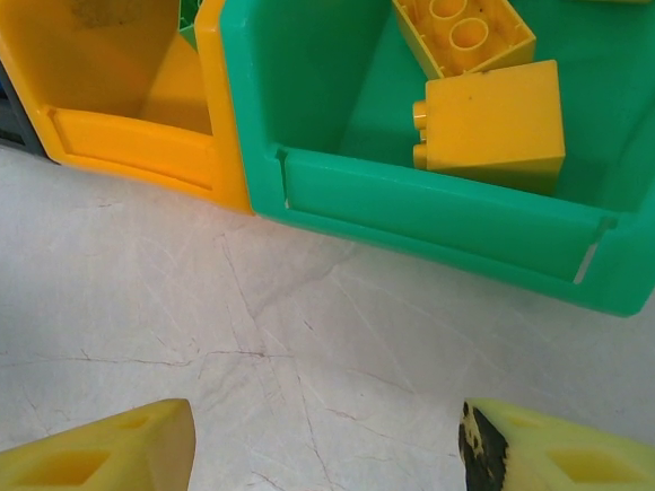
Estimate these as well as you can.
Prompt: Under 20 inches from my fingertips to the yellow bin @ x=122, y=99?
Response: yes

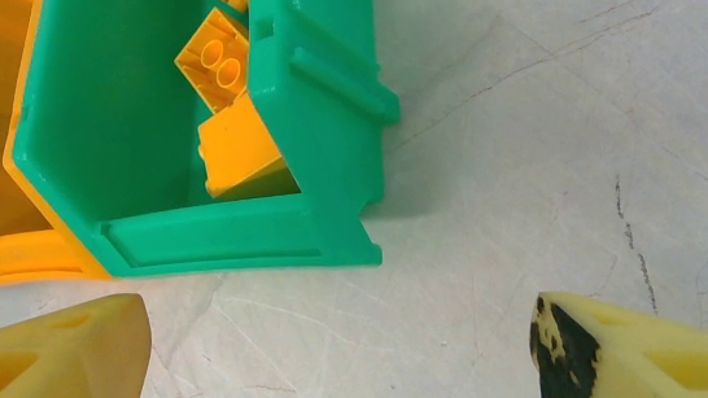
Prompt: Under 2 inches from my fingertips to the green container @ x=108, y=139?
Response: no

